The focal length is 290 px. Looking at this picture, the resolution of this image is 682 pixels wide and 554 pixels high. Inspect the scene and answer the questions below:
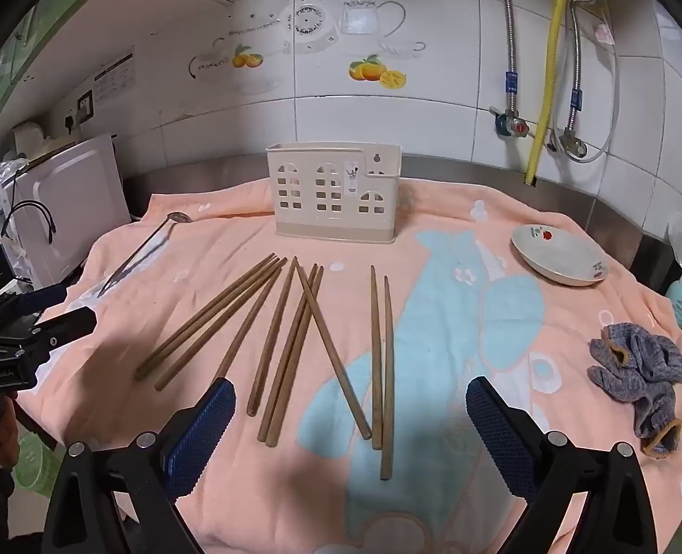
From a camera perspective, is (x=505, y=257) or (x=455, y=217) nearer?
(x=505, y=257)

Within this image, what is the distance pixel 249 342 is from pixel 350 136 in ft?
1.325

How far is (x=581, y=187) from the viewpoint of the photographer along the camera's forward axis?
1.397 feet

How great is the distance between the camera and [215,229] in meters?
0.479

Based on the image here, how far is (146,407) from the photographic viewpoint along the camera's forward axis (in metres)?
0.193

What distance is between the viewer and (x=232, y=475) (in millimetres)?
155

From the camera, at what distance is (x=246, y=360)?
24.6 cm

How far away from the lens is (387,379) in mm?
227

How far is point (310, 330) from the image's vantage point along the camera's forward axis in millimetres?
279

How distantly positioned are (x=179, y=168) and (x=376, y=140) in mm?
418

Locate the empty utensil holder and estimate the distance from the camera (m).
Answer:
[335,196], 0.399 m

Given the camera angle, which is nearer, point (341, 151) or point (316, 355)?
point (316, 355)

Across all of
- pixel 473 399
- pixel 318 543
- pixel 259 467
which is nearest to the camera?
pixel 473 399

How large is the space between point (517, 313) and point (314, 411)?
0.252m

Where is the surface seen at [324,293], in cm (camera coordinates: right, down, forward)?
(-1.9, 1.9, 32.8)

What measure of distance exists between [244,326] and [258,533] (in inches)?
7.76

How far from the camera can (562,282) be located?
321 mm

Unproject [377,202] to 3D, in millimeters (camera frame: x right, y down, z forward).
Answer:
(52, -105, 395)
